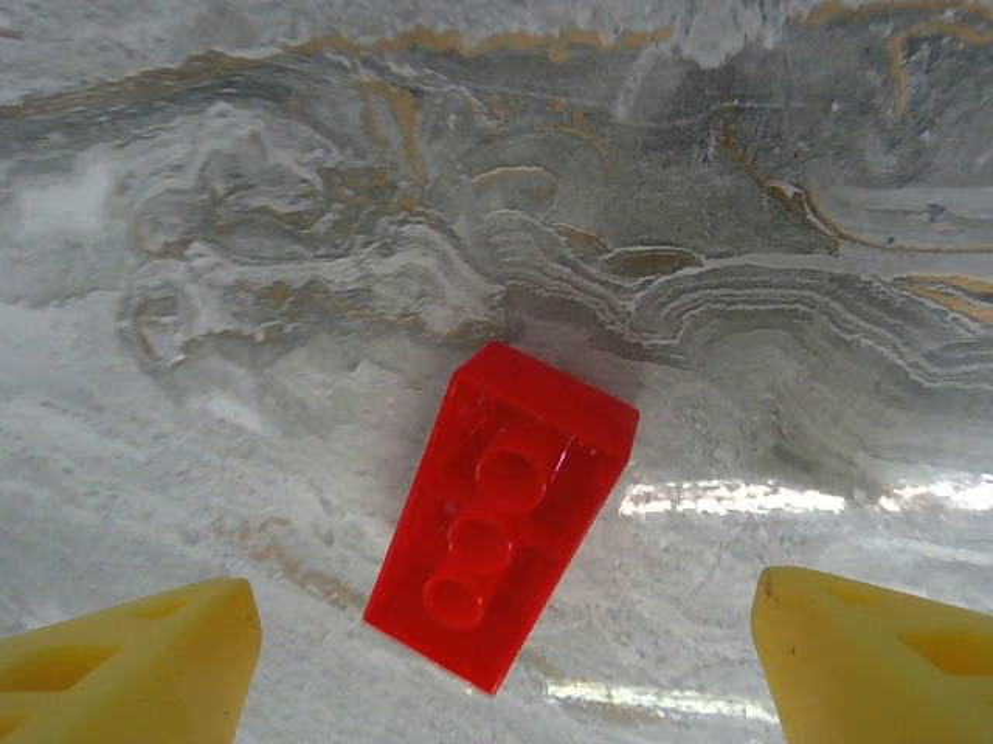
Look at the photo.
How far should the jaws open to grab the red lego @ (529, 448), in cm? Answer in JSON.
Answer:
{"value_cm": 3.1}
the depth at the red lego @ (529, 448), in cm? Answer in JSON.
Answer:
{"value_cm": 10.2}
